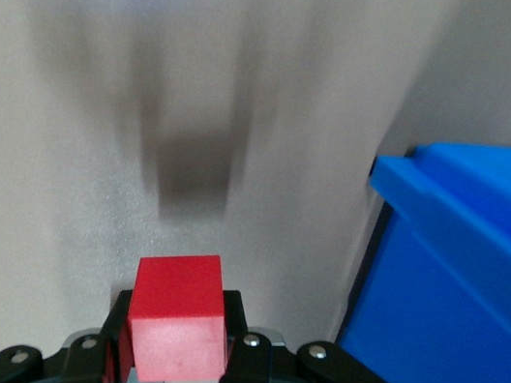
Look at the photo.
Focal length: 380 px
Prompt: what is distance between the blue bin at <429, 326> and the red cube at <177, 327>
Response: 11.5 cm

Prompt: To grasp the red cube, what opening width is needed?
Response: 3.4 cm

Prompt: Farther one, the blue bin or the red cube?
Response: the blue bin

